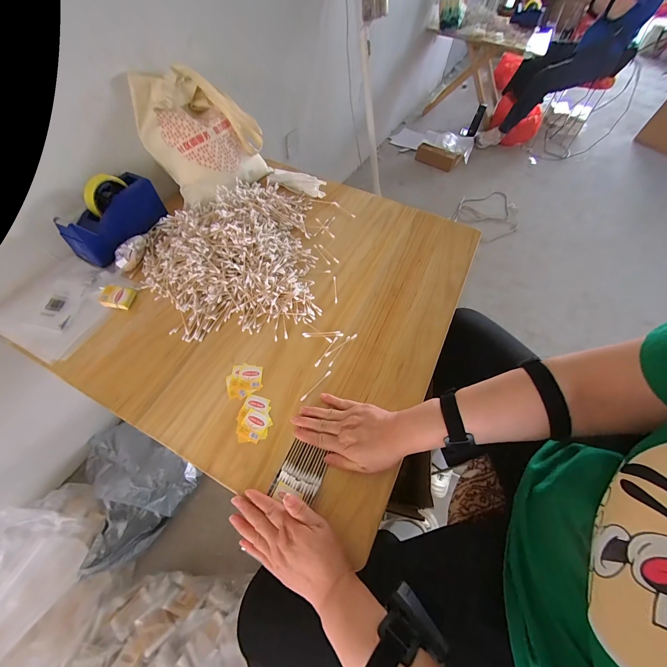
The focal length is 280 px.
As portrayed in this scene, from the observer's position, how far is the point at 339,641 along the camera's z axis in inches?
10.99

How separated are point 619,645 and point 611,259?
1.97 metres

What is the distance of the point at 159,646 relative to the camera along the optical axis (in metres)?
0.59

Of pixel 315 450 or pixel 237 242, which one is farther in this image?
pixel 237 242

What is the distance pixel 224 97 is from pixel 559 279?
1602 mm

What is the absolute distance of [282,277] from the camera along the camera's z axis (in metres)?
0.58

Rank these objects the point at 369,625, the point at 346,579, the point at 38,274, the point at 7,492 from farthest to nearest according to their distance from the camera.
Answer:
1. the point at 7,492
2. the point at 38,274
3. the point at 346,579
4. the point at 369,625

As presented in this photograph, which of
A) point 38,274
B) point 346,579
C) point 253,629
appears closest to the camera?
point 346,579

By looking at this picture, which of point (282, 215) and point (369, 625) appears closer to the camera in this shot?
point (369, 625)

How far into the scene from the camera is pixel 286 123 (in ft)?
4.69

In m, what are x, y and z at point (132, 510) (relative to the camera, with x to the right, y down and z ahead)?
(-0.490, 0.431, 0.683)

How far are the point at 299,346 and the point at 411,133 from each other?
2.15m

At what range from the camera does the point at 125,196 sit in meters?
0.58

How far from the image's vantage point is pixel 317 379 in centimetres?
49.2

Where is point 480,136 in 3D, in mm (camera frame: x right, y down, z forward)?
(1001, -1344, 1908)

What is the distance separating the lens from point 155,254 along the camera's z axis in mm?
610

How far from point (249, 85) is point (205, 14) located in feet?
0.85

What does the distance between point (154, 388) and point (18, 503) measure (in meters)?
0.62

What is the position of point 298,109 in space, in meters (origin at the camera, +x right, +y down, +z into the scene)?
(-0.170, -1.078, 1.348)

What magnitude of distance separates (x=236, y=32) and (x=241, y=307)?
1.39m

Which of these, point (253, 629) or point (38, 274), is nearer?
point (253, 629)

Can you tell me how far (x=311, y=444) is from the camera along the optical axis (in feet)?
1.39

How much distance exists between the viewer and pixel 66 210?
56.2 centimetres
